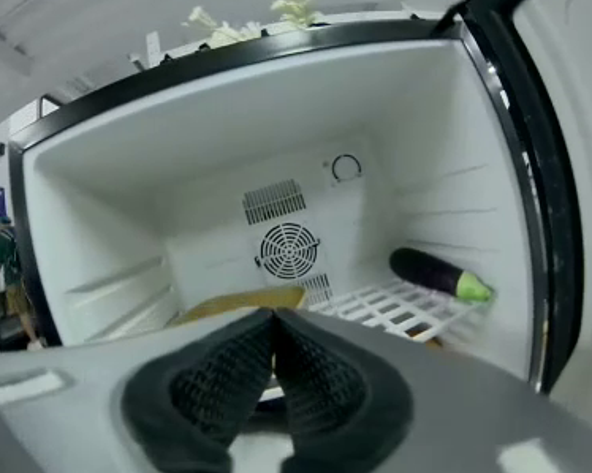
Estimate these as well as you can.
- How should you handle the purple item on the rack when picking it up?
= Grip gently around its middle.
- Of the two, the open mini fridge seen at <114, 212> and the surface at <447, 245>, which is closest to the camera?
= open mini fridge seen at <114, 212>
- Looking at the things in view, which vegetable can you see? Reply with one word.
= Eggplant
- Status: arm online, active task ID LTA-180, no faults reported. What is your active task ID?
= My active task ID is LTA-180.
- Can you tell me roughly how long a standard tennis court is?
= A standard tennis court is about 23.8 metres (78 feet) long.
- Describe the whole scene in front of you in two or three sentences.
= I'm looking into an open fridge with a white interior and a dark frame, with my dark gripper fingers at the bottom of the view. A purple eggplant with a green stem end lies on a white rack on the right, and something tan sits further left. A round fan grille and slotted vents are on the back wall.
